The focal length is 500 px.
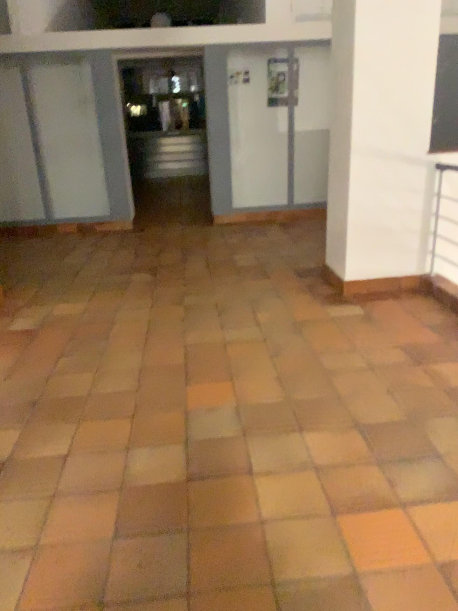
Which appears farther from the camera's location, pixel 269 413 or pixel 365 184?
pixel 365 184

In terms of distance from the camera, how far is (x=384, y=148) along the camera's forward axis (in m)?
3.55

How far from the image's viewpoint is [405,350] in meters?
2.97

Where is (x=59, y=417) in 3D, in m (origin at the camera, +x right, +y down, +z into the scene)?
(-0.82, 0.58, 2.45)

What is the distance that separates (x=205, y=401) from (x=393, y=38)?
2.66 metres

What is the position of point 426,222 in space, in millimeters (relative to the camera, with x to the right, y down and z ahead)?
(1497, -578, 3770)

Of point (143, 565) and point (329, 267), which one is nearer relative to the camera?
point (143, 565)

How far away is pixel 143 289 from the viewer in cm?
426

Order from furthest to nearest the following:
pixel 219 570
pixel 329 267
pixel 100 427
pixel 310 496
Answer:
pixel 329 267
pixel 100 427
pixel 310 496
pixel 219 570

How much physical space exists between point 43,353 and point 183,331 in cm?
90

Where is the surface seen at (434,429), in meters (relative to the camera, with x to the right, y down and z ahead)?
(0.91, 0.58, 2.21)

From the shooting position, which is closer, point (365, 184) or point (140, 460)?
point (140, 460)

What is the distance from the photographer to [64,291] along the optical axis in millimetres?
4305

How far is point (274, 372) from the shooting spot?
279 cm

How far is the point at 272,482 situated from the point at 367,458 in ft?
1.38

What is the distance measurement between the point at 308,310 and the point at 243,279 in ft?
2.96

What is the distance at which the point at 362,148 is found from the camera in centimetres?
355

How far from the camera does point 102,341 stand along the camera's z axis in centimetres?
329

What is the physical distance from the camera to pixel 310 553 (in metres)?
1.61

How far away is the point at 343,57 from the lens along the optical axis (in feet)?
11.0

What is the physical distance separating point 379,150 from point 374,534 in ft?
8.84

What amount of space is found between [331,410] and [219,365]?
0.75 m

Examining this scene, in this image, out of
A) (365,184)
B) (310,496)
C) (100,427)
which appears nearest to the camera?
(310,496)
